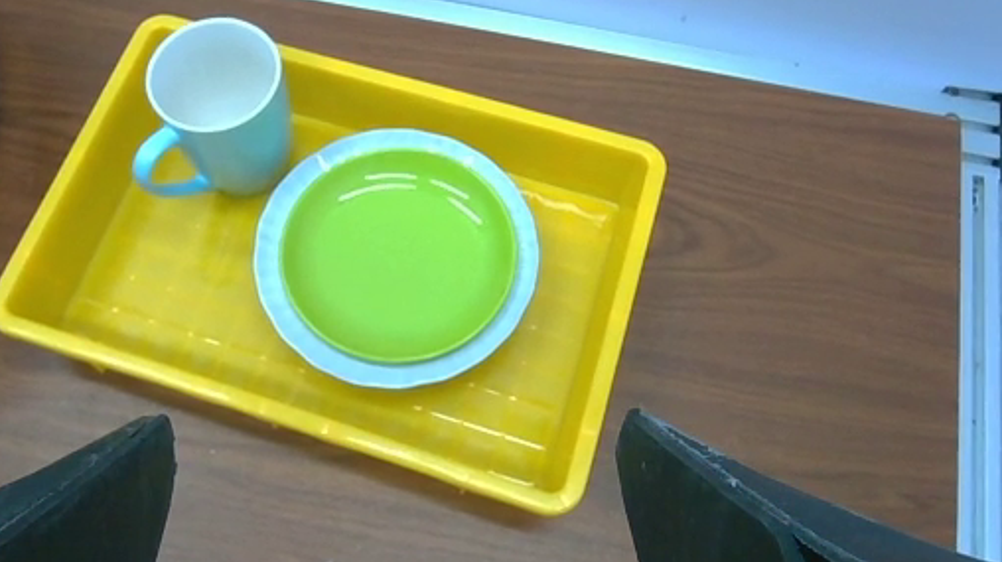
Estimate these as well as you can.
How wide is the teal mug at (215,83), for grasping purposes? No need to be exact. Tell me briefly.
0.08 m wide.
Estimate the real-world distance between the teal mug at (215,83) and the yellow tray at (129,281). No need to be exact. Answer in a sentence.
The distance is about 0.15 m.
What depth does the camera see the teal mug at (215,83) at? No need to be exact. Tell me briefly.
Approximately 0.48 m.
